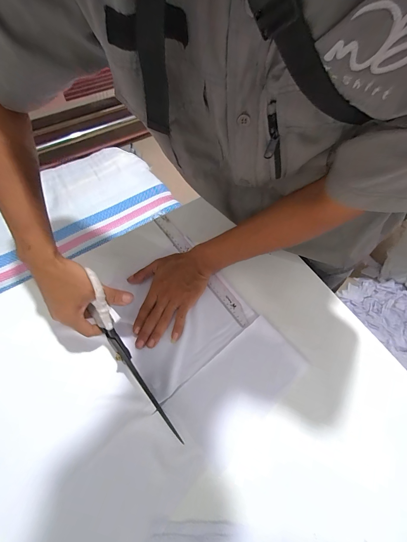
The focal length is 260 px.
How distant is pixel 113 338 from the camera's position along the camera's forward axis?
0.396 m

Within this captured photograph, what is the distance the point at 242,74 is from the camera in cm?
22.4

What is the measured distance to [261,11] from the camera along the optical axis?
0.569 ft

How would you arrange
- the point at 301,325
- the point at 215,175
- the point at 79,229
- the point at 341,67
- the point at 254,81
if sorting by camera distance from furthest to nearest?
the point at 79,229 > the point at 301,325 > the point at 215,175 > the point at 254,81 > the point at 341,67

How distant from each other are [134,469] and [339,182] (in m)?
0.457

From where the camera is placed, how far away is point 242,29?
0.192 m

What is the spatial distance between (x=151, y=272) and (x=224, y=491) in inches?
14.18

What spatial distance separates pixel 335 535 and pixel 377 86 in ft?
1.696

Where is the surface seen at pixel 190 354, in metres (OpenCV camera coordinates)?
(-0.021, 0.141, 0.437)

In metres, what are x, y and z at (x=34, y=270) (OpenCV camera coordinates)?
(-0.225, -0.001, 0.345)

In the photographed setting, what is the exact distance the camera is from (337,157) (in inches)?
10.73

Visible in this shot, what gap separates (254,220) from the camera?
1.378 feet

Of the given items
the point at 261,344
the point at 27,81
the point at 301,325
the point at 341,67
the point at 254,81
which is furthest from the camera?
the point at 301,325

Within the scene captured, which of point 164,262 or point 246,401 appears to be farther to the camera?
point 164,262

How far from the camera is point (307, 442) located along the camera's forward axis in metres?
0.394

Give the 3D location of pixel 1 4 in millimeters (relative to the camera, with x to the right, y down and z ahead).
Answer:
(-178, -236, 228)

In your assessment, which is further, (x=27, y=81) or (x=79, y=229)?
(x=79, y=229)

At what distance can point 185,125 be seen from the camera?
0.311 metres

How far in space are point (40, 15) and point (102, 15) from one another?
0.079m

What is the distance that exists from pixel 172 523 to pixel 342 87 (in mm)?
519

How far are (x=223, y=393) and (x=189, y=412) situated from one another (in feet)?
0.200

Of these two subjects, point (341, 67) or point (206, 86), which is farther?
point (206, 86)

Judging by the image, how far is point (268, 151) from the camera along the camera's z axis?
11.14 inches
